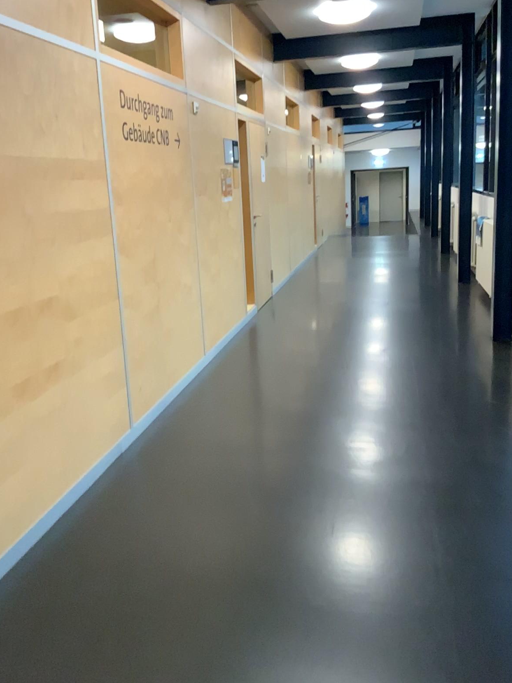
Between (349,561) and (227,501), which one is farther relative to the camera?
(227,501)

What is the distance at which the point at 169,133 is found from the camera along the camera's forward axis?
15.2 ft

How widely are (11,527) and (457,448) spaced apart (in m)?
2.21

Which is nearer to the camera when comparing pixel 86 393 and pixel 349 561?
pixel 349 561

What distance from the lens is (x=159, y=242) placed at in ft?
14.4

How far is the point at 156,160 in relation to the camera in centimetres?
435

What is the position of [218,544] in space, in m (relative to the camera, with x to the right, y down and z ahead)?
(-0.15, 0.81, 2.83)

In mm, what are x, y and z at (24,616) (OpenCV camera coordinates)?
(-794, 942, 2421)

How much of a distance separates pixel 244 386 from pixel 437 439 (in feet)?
5.29

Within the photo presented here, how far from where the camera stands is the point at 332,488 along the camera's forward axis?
3281mm

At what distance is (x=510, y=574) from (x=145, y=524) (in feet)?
4.82

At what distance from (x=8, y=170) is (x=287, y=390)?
2.67 meters

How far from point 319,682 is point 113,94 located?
3.00 meters

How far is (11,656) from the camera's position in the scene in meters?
2.22

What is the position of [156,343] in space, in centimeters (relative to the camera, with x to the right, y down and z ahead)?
(-63, 2, 441)

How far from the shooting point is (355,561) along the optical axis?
2.65m

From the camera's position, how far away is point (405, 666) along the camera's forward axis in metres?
2.09

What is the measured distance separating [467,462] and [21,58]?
273cm

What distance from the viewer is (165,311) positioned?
4.57m

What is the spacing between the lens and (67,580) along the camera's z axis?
103 inches
